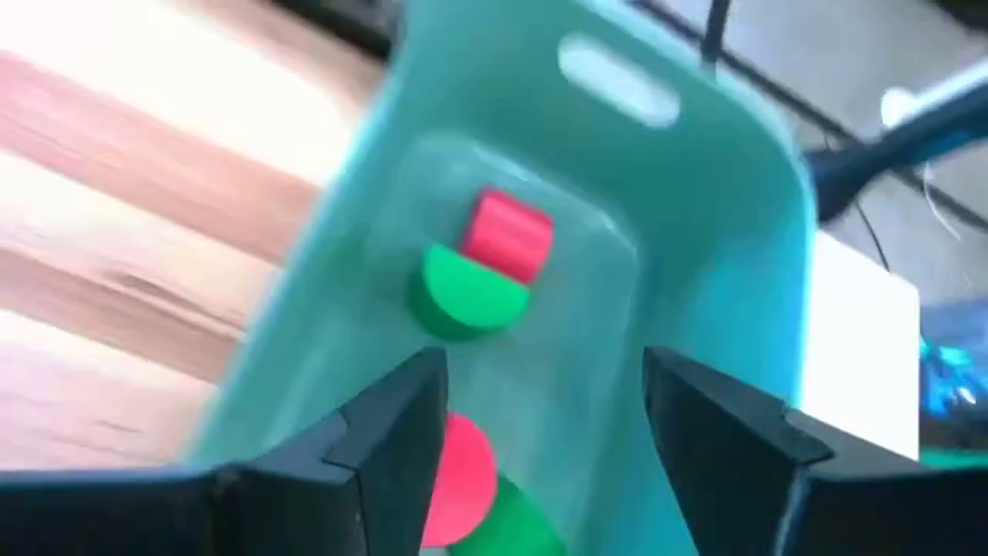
**Question:** Relative to the hand, does the green half-round fall on the left or right?
**Answer:** For the green half-round, it's left.

**Question:** Is the red block at a distance of less than 6 centimeters from the tips of the gripper fingers? Return a boolean.
**Answer:** false

**Question:** camera to the green half-round distance pls
**Answer:** Close to 17.5 centimeters.

